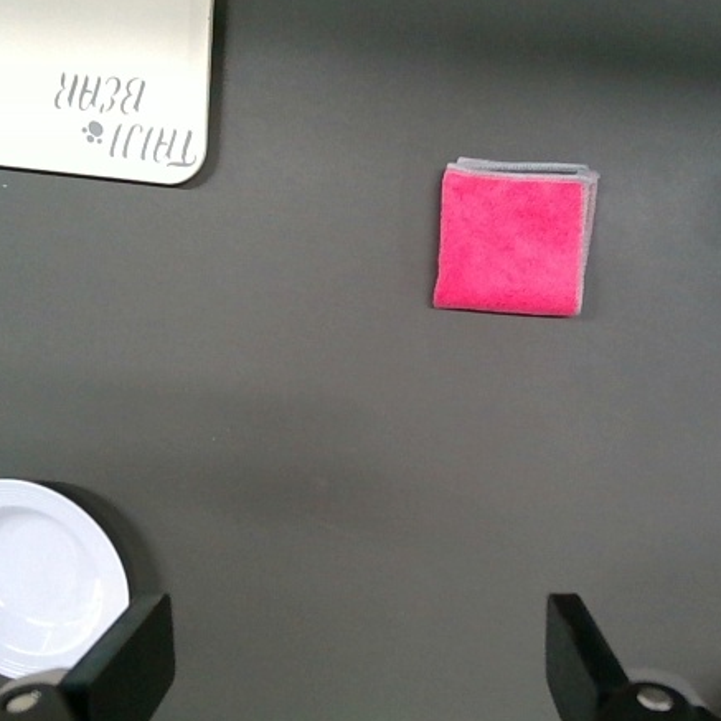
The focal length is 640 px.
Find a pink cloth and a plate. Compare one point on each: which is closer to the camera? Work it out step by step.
Pink cloth: pixel (518, 218), depth ≈ 51.5 cm
Plate: pixel (23, 573), depth ≈ 65.8 cm
Depths: 51.5 < 65.8
Closer: pink cloth
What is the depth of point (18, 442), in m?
0.638
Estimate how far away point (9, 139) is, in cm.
57.1
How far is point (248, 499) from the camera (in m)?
0.616
